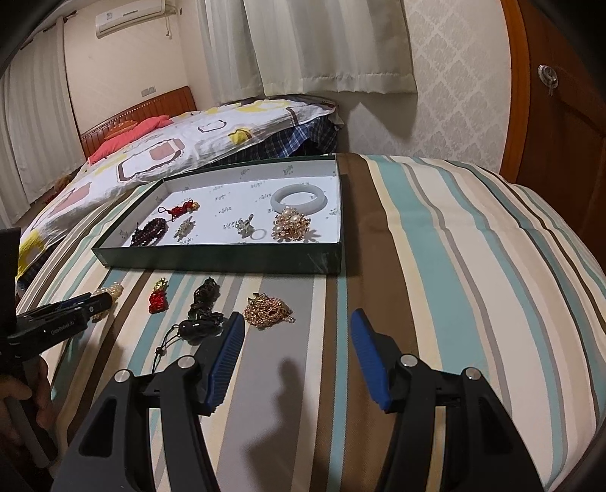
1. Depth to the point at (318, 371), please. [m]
0.137
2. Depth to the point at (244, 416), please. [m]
0.118
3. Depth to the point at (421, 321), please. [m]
0.150
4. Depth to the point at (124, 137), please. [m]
1.459
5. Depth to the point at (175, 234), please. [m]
0.278
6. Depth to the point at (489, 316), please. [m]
0.137
